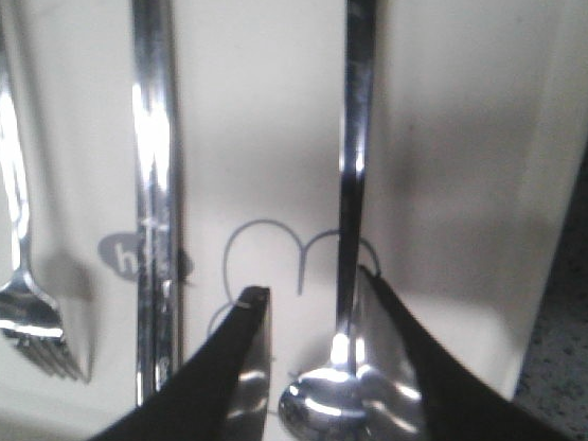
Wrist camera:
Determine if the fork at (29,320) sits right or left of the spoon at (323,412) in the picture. left
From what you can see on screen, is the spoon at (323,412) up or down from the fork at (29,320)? down
